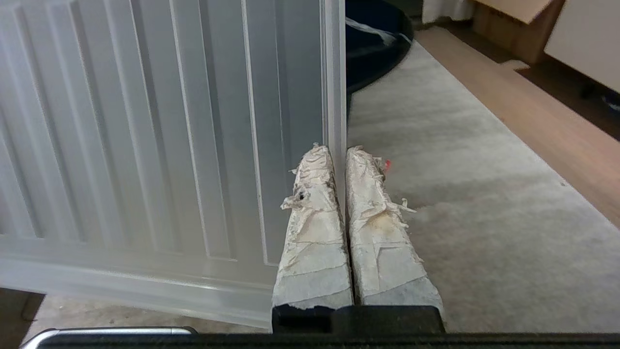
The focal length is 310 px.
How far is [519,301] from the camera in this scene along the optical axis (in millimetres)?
715

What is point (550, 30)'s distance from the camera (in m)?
1.38

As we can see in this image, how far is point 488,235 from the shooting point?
84.7 centimetres

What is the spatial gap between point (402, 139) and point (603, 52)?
31.74 inches

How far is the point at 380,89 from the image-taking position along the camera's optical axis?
145.7cm

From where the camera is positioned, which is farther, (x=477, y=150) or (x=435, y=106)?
(x=435, y=106)

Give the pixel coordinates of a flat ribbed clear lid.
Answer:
(169, 121)

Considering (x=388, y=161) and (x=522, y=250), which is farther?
(x=388, y=161)

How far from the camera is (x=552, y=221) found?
2.849 feet

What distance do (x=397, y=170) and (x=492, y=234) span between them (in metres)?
0.34

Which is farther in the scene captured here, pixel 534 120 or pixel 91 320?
pixel 534 120

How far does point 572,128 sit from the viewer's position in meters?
1.16

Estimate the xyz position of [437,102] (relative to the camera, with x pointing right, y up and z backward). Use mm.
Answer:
(543, 327, -1351)

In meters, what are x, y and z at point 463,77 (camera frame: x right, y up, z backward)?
(0.725, 0.475, -1.482)

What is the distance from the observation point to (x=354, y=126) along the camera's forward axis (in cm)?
125.0

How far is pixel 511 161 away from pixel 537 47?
2.584 feet

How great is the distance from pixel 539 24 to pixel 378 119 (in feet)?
2.96

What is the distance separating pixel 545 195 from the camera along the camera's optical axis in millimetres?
937
